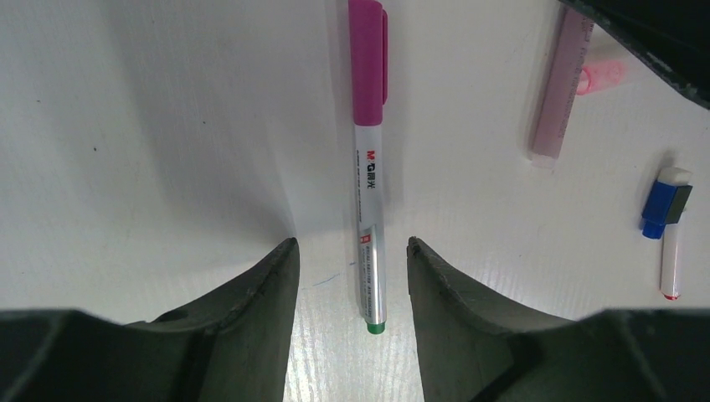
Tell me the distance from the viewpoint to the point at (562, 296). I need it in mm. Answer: 213 millimetres.
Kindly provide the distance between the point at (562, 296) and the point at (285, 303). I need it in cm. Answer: 17.7 centimetres.
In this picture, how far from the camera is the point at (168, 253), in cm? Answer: 13.8 centimetres.
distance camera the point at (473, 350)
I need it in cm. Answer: 6.2 centimetres.
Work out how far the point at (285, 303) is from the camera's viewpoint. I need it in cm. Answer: 11.4 centimetres.
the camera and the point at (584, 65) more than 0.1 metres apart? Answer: Yes.
